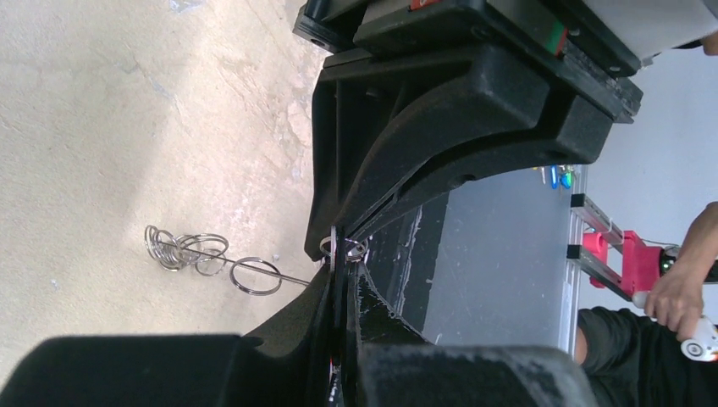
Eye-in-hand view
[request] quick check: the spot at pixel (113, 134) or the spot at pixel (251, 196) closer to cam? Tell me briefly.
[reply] Closer: the spot at pixel (113, 134)
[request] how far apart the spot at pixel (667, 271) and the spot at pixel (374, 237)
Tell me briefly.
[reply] Straight line: 76.6 centimetres.
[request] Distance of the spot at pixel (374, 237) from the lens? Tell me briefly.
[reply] Depth: 40.4 centimetres.
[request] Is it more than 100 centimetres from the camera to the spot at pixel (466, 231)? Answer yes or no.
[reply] No
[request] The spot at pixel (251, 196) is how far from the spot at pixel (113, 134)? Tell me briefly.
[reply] Roughly 10.9 centimetres in a straight line.
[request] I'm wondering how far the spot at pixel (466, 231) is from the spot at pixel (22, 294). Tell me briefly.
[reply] Around 46.0 centimetres, point to point.
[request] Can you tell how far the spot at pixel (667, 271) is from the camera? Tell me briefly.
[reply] Its depth is about 78.9 centimetres.
